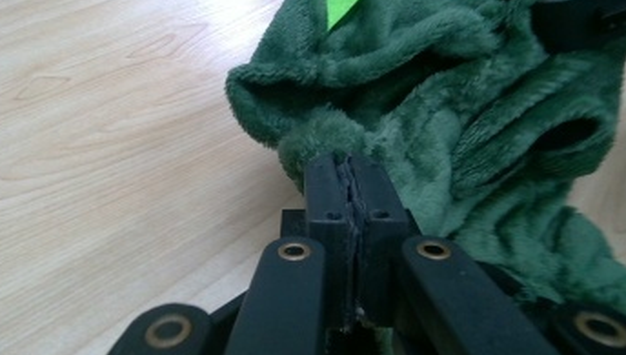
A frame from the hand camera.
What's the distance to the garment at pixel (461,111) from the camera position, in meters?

0.15m

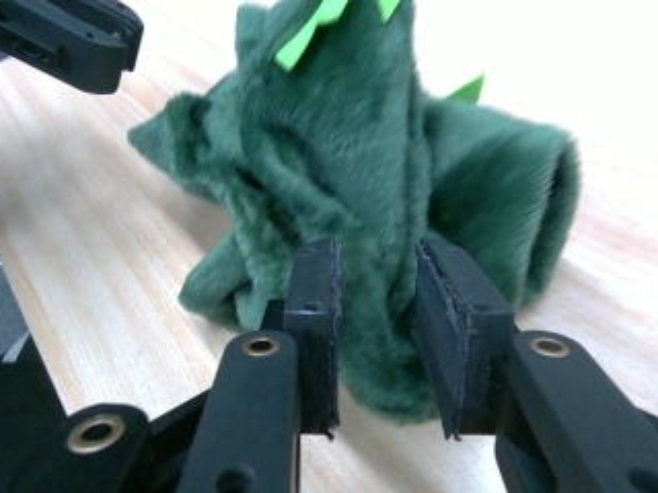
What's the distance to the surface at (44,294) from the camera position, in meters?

0.23m

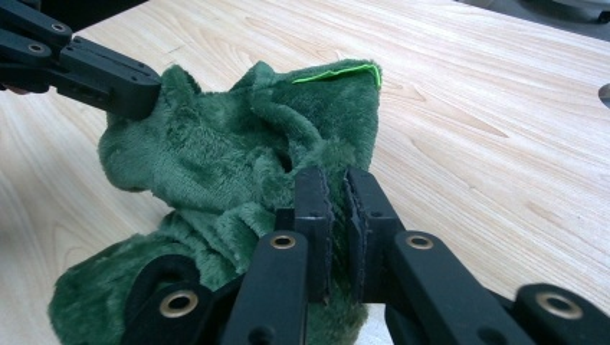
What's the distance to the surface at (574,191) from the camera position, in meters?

0.21m

